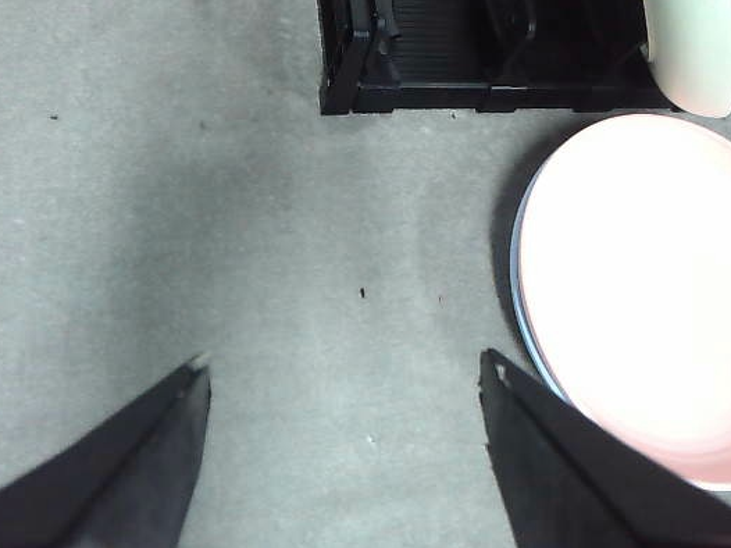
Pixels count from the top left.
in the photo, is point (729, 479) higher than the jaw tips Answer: No.
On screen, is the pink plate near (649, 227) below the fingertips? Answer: No.
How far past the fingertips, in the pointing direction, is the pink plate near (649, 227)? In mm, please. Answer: About 244 millimetres.
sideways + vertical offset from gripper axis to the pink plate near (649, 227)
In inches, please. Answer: You'd move 7.0 inches to the right and 2.5 inches down.
